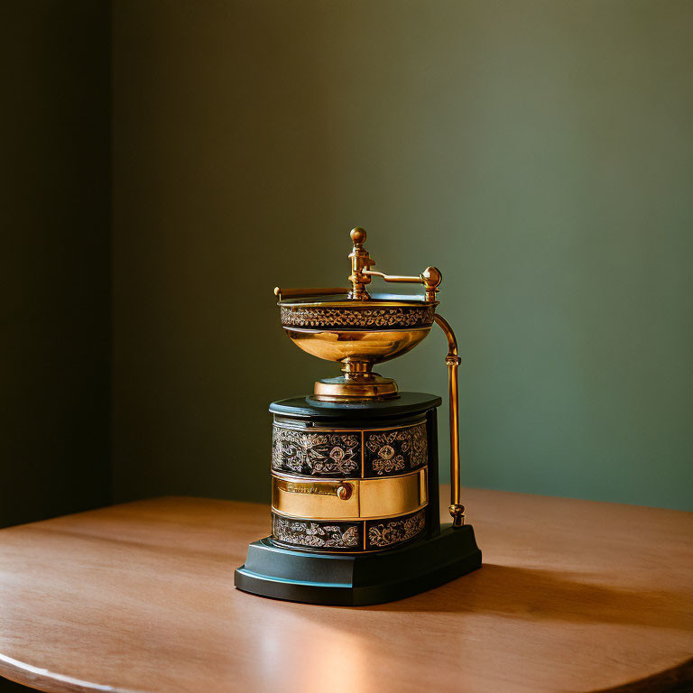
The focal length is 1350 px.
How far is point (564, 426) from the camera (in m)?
1.28
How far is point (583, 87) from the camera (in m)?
1.25
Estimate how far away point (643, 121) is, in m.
1.22
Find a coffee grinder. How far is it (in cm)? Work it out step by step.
Pixel: (359, 454)
Edges: (351, 603), (364, 232)
Size in the image = √((364 - 351)² + (603 - 232)²) = 371 px
Real size ≈ 25.6 cm
Distance from the camera = focal length · real size / size in the image = 1350 · 25.6 / 371 = 93.2 cm
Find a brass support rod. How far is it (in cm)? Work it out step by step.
Pixel: (455, 420)
Edges: (442, 317), (458, 526)
Size in the image = √((458 - 442)² + (526 - 317)²) = 210 px
Real size ≈ 15.8 cm
Distance from the camera = focal length · real size / size in the image = 1350 · 15.8 / 210 = 101.6 cm
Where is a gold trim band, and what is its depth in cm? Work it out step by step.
Pixel: (349, 495)
Edges: (272, 499), (427, 494)
Size in the image = √((427 - 272)² + (499 - 494)²) = 155 px
Real size ≈ 10.6 cm
Distance from the camera = focal length · real size / size in the image = 1350 · 10.6 / 155 = 92.3 cm
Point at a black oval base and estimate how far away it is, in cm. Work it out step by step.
Pixel: (358, 571)
Edges: (234, 580), (479, 560)
Size in the image = √((479 - 234)² + (580 - 560)²) = 246 px
Real size ≈ 16.8 cm
Distance from the camera = focal length · real size / size in the image = 1350 · 16.8 / 246 = 92.2 cm
